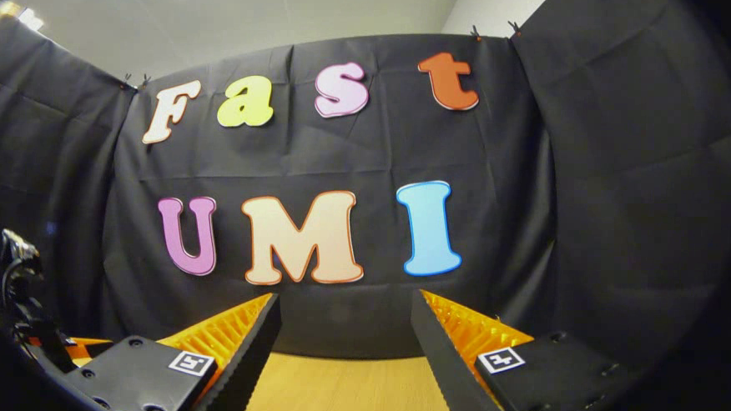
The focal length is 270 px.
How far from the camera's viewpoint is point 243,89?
0.919m

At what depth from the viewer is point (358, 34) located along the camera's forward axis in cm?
216.3

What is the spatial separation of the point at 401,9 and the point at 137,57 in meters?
3.109

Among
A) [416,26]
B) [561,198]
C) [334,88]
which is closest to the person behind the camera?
[561,198]

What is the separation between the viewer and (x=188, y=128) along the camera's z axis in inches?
34.95

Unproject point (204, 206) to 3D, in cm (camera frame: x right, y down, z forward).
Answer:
(-55.7, 1.7, 81.9)

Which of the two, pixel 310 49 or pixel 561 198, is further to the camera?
pixel 310 49

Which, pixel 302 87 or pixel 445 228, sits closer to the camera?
pixel 445 228

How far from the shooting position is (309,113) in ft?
2.947

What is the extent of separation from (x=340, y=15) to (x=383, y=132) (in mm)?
1962

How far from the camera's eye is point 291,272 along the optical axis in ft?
2.625

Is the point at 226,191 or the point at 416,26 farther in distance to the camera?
the point at 416,26

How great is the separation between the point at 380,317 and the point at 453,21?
8.219 ft

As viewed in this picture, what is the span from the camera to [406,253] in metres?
0.799

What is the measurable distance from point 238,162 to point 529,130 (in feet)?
3.445

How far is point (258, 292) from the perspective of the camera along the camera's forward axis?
2.590ft

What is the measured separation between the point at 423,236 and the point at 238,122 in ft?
2.639

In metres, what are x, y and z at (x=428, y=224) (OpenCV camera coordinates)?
(0.191, 0.069, 0.802)

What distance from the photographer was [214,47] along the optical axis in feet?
6.805

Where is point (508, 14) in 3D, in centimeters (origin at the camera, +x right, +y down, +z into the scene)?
(82.5, -113.6, 94.7)

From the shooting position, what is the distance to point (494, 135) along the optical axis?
2.680 ft

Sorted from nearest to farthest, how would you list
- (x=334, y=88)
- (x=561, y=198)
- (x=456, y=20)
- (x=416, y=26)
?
(x=561, y=198), (x=334, y=88), (x=456, y=20), (x=416, y=26)

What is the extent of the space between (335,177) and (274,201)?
21.9cm
